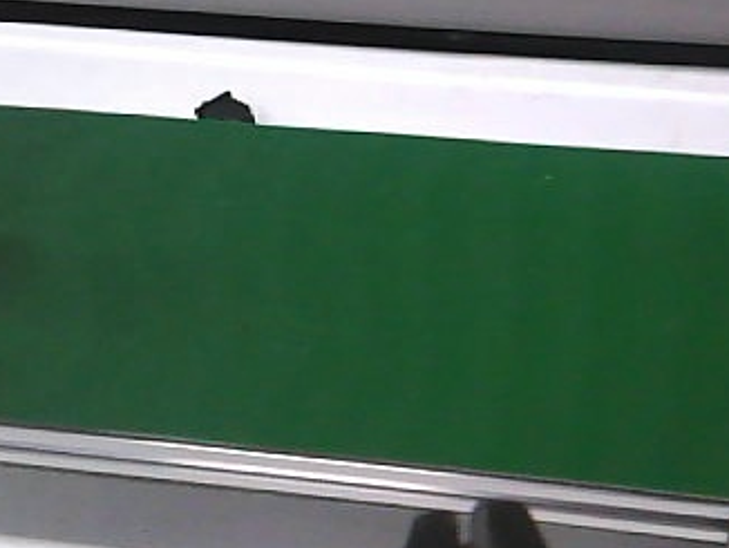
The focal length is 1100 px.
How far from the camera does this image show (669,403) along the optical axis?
31.9 centimetres

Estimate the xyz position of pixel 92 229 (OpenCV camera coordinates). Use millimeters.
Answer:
(-95, -16, 400)

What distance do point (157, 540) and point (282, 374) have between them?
8.9 cm

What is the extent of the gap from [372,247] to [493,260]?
0.138ft

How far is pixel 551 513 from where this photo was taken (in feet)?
1.02

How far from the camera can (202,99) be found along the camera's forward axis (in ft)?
1.85

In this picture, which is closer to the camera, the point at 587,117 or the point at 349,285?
the point at 349,285

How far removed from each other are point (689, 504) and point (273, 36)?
381 mm

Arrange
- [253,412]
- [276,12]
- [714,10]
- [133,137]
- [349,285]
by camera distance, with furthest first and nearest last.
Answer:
1. [276,12]
2. [714,10]
3. [133,137]
4. [349,285]
5. [253,412]

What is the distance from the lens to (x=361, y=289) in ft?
1.20

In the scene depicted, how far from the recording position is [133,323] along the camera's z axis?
0.36 metres

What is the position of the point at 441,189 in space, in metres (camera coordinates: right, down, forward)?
(0.028, -0.030, 0.394)

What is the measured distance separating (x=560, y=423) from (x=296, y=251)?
0.372 ft

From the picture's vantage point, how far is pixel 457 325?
1.145 ft

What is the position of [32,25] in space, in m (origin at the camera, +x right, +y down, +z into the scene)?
(-0.180, -0.135, 0.626)

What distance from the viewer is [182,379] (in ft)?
1.14

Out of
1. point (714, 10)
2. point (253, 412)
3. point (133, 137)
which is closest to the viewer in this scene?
point (253, 412)

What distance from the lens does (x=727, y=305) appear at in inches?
13.44

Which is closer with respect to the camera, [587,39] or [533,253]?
[533,253]

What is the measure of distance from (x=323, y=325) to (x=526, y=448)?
80 millimetres

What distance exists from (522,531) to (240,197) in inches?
12.08

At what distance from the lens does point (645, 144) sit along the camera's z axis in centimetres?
50.3

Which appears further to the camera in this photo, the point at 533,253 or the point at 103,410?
the point at 533,253
